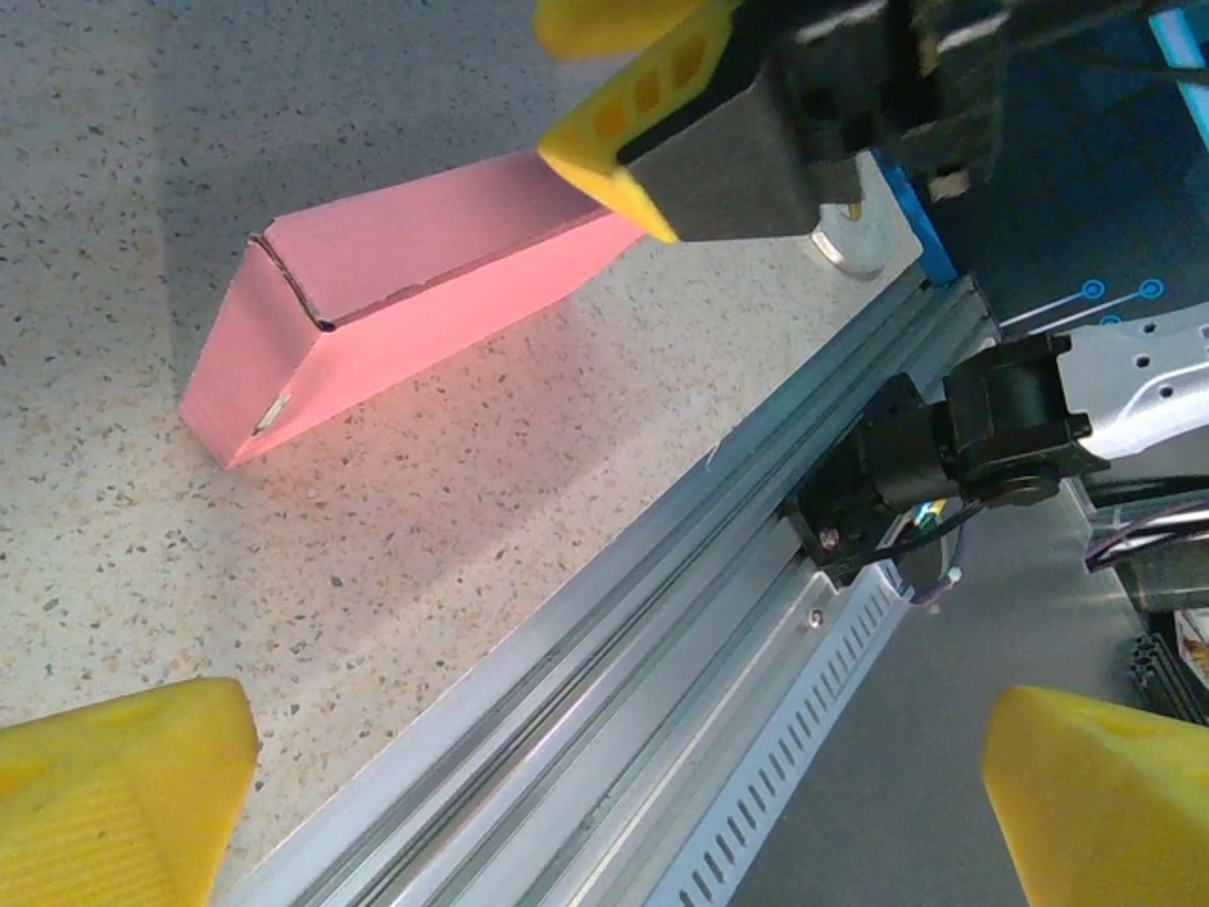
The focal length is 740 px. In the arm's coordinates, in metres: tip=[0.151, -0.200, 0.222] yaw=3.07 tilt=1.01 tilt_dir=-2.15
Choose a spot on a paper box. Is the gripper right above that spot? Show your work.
Paper box: at (407, 303)
Going straight down, the gripper lands at: (238, 721)
Error right in the picture ≈ -0.001 m
Error up in the picture ≈ 0.104 m
Picture right, in the arm's axes = (cos(yaw), sin(yaw)) = (cos(3.07), sin(3.07)) = (-0.997, 0.072)
Picture up, in the arm's axes = (-sin(yaw), cos(yaw)) = (-0.072, -0.997)
Move = error right × picture right + error up × picture up = -0.001 × (-0.997, 0.072) + 0.104 × (-0.072, -0.997) = (-0.006, -0.104) m
Target = tip + move = (0.151, -0.200) + (-0.006, -0.104) = (0.145, -0.304) m
Distance to move = √((-0.006)² + (-0.104)²) = 0.104 m
Lined up (within 0.02 m)? 0.104 ≥ 0.02, so no
